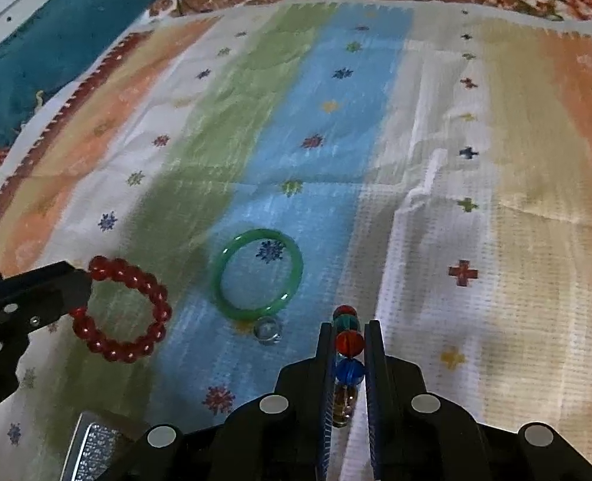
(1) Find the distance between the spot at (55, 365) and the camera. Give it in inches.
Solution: Somewhere near 10.0 in.
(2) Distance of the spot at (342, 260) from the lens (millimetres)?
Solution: About 254 mm from the camera.
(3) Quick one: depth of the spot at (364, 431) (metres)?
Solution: The camera is 0.188 m from the spot at (364, 431).
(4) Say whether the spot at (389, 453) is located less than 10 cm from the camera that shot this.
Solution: yes
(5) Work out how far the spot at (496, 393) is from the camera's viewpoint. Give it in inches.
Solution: I'd estimate 7.0 in.
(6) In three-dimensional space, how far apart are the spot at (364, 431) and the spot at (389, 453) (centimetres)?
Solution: My estimate is 14.2 cm.
